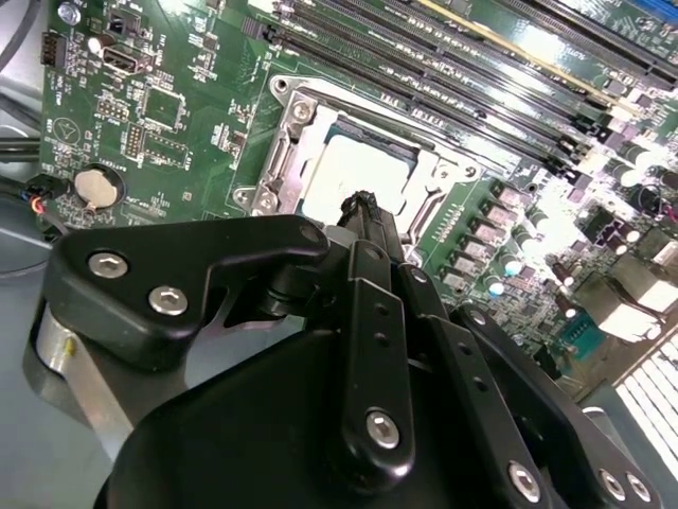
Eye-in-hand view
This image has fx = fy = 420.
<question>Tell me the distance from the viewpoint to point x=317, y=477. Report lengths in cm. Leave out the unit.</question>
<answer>6.1</answer>
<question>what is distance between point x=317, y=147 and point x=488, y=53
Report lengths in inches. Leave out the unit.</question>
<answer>3.2</answer>
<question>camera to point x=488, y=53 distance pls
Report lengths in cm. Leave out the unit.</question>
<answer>17.0</answer>
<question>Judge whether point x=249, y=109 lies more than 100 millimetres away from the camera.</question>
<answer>yes</answer>
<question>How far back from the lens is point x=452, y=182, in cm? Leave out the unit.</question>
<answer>19.7</answer>
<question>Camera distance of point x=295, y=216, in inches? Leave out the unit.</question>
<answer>4.7</answer>
